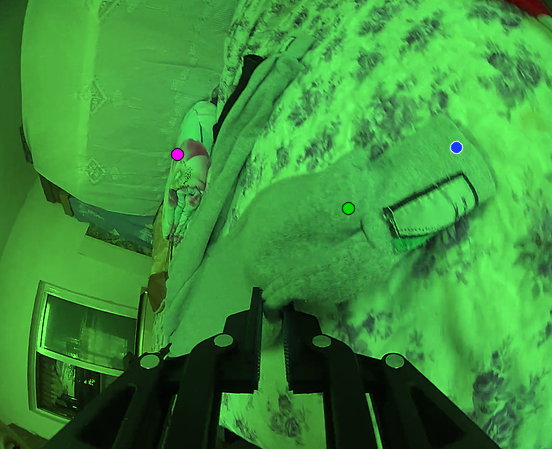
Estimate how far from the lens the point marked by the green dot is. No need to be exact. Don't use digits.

Eleven centimetres

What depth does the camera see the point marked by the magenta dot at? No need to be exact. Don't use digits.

Seventy-five centimetres

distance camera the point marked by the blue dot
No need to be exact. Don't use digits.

Nine centimetres

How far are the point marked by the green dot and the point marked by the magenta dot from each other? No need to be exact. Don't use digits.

Seventy-seven centimetres

